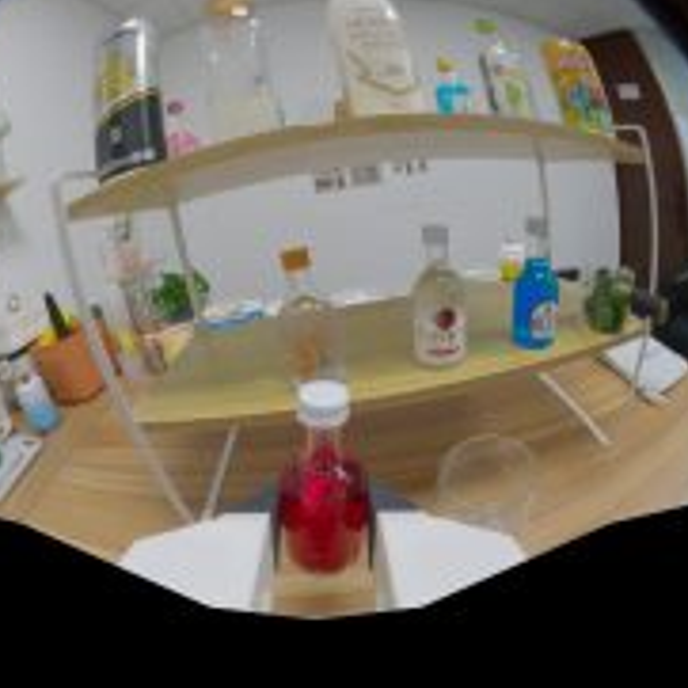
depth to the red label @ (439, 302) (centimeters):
21.1
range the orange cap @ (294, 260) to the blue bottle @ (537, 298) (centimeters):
17.7
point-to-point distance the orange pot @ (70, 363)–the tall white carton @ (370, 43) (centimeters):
72.1
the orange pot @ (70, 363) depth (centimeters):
50.6
